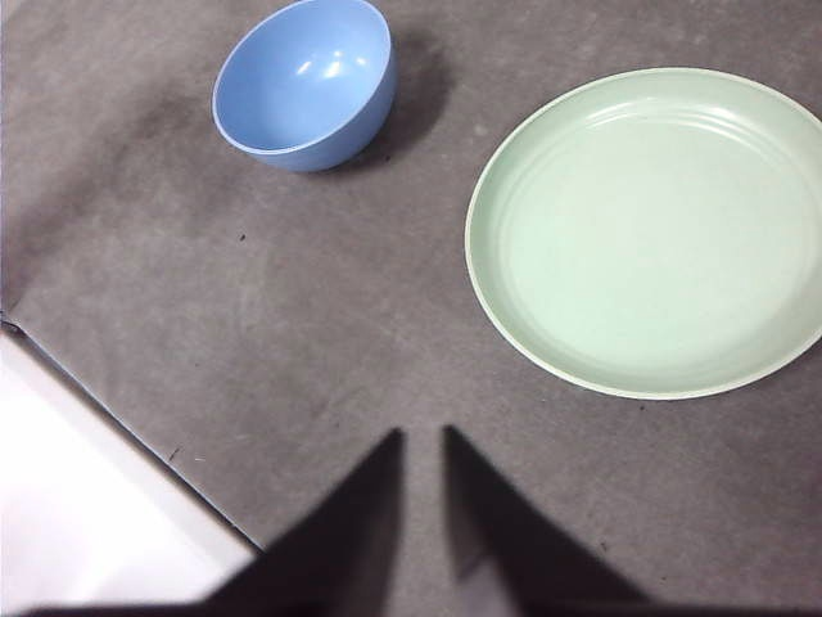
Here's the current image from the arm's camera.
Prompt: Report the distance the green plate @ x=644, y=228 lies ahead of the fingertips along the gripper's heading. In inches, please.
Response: Still 8.8 in.

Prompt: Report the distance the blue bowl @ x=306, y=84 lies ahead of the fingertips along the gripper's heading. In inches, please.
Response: Still 15.0 in.

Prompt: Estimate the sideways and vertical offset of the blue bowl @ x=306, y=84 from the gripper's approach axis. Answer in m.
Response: In gripper coordinates, pointing the fingers straight at the blue bowl @ x=306, y=84 calls for a shift of 0.090 m to the left and 0.070 m up.

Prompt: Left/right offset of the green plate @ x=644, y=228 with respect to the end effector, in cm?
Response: For the green plate @ x=644, y=228: 12.7 cm to the right.

